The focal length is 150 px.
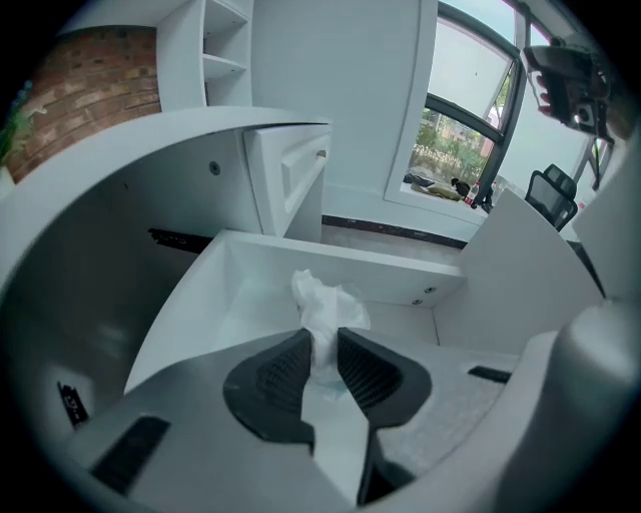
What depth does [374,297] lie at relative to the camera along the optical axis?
199mm

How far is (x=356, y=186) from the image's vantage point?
1.00 m

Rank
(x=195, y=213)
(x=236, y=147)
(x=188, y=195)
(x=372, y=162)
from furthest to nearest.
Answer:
(x=372, y=162) > (x=195, y=213) > (x=188, y=195) > (x=236, y=147)

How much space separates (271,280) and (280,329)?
67 millimetres

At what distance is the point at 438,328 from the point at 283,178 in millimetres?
323

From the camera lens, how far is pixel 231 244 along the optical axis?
0.17m

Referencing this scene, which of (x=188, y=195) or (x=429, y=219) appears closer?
(x=188, y=195)

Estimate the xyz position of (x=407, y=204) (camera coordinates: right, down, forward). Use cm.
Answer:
(63.7, -37.2, 101.5)

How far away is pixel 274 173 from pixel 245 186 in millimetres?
40

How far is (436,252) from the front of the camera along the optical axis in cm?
114.6

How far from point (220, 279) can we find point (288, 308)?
0.312 ft

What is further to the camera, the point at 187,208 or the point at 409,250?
the point at 409,250

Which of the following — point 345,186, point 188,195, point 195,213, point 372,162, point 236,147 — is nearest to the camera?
point 236,147

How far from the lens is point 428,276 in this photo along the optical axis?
0.15 meters

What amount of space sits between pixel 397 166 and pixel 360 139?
0.29m

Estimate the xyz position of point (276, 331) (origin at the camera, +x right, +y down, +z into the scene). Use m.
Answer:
(-0.057, 0.097, 0.176)

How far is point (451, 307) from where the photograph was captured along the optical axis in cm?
17.0

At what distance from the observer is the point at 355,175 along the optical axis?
95.3 cm

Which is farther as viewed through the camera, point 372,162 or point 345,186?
point 345,186

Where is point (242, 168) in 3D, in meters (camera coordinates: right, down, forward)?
(-0.078, -0.086, 0.129)

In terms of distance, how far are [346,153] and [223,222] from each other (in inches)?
37.57

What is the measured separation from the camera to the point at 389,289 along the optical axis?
7.09 inches

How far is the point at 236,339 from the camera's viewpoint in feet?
0.53
